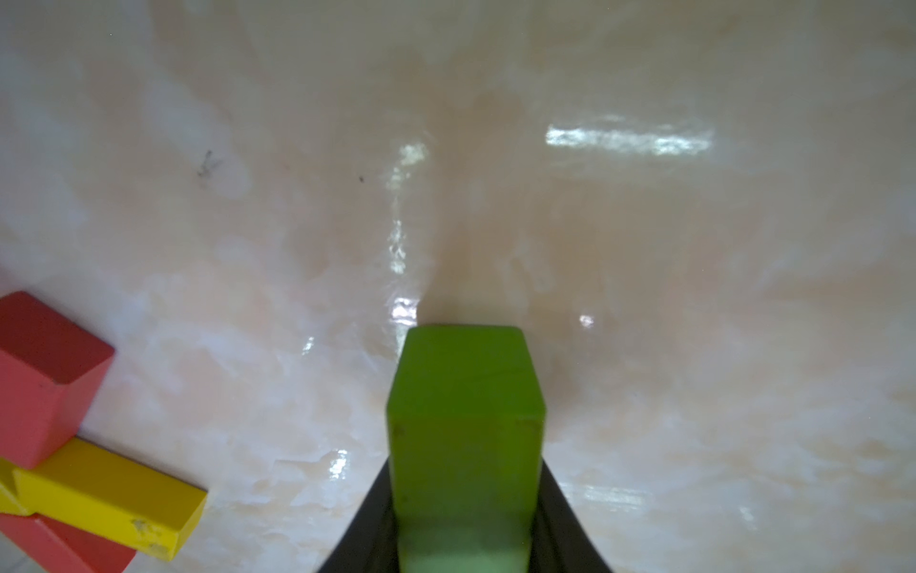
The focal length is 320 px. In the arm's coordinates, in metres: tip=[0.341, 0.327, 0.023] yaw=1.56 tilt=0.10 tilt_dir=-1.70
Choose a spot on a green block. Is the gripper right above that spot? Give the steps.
Green block: pixel (465, 400)
Spot straight below the gripper: (461, 460)
Offset right in the picture ~ 0.003 m
Offset up in the picture ~ 0.037 m
Picture right, in the arm's axes = (cos(yaw), sin(yaw)) = (cos(1.56), sin(1.56)) = (0.011, 1.000)
Picture up, in the arm's axes = (-sin(yaw), cos(yaw)) = (-1.000, 0.011)
Move = offset right * picture right + offset up * picture up = 0.003 * (0.011, 1.000) + 0.037 * (-1.000, 0.011) = (-0.037, 0.003) m
Goal = tip + move = (0.341, 0.327) + (-0.037, 0.003) = (0.304, 0.330) m
Length of the move = sqrt((-0.037)**2 + 0.003**2) = 0.037 m
Lined up (within 0.02 m)? 0.037 >= 0.02, so no
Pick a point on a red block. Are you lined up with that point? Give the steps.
Red block: pixel (93, 550)
Spot straight below the gripper: (461, 460)
Offset right in the picture ~ -0.177 m
Offset up in the picture ~ -0.090 m
Picture right, in the arm's axes = (cos(yaw), sin(yaw)) = (cos(1.56), sin(1.56)) = (0.011, 1.000)
Picture up, in the arm's axes = (-sin(yaw), cos(yaw)) = (-1.000, 0.011)
Move = offset right * picture right + offset up * picture up = -0.177 * (0.011, 1.000) + (-0.090) * (-1.000, 0.011) = (0.088, -0.178) m
Goal = tip + move = (0.341, 0.327) + (0.088, -0.178) = (0.429, 0.149) m
Length of the move = sqrt(0.088**2 + (-0.178)**2) = 0.199 m
Lined up (within 0.02 m)? 0.199 >= 0.02, so no
